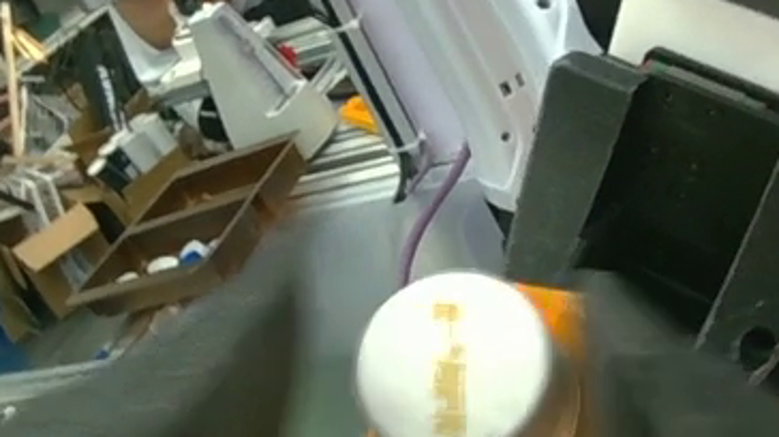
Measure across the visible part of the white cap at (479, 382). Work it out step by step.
True span ≈ 2.8 cm
Opposite edges: (377, 434), (553, 346)
Span in pixels = sqrt((553 - 377)^2 + (434 - 346)^2) = 197 px
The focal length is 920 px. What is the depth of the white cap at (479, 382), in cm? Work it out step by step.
Depth = focal length * true span / span in pixels = 920 * 2.8 / 197 = 13.1 cm
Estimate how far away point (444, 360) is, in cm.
13.0
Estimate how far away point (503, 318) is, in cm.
13.1
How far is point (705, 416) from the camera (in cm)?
8.4
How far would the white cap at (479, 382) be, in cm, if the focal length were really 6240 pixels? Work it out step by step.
Depth = focal length * true span / span in pixels = 6240 * 2.8 / 197 = 88.7 cm
